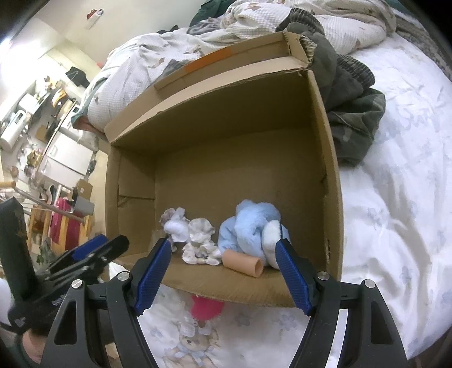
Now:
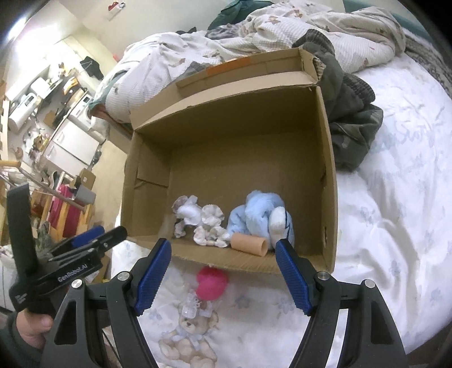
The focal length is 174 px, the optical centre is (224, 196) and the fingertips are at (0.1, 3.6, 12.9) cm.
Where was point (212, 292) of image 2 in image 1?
[208, 312]
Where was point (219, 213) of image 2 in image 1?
[208, 227]
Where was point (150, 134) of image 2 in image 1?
[129, 144]
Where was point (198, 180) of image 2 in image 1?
[185, 190]
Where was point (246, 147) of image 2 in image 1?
[234, 148]
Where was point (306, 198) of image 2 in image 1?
[305, 203]
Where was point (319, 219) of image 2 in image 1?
[321, 229]
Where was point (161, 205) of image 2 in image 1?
[149, 220]
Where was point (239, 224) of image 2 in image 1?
[231, 240]
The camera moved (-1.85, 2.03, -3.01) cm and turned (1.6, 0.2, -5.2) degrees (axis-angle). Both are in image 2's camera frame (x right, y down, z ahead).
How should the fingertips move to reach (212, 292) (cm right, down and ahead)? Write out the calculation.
Same point in image 1: (208, 312)
Lens distortion: too large to triangulate
Depth by eye ≈ 20.9 cm
Right of the camera ≈ -1.7 cm
Down from the camera ≈ 12.9 cm
Offset = (right, down, depth) - fingertips = (-1.7, 12.9, 20.9) - (0.1, 3.6, 12.9) = (-1.8, 9.3, 8.0) cm
Would the fingertips close on that exact spot? no
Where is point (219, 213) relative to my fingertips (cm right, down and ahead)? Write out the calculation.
Same point in image 1: (208, 227)
Lens distortion: small
With the camera's turn undone = (208, 227) rotated by (-1.6, -0.2, 5.2) degrees = (204, 230)
Disparity in y = 230 - 213 = 17 px
Pixels from centre = 230 - 196 = 34 px
Depth = (focal length · move down - pixels from centre · move ahead) / disparity = (174 · 2.03 - 34 · (-3.01)) / 17 = (353.22 - (-102.34)) / 17 = 455.56 / 17 = 26.8 cm
Right of the camera = (x - centre x) · depth / focal length = (219 - 224) · 26.8 / 174 = -0.8 cm
Down from the camera = (y - centre y) · depth / focal length = (213 - 196) · 26.8 / 174 = 2.6 cm
Offset = (right, down, depth) - fingertips = (-0.8, 2.6, 26.8) - (0.1, 3.6, 12.9) = (-0.9, -1.0, 13.9) cm
Would the fingertips close on that exact spot? no
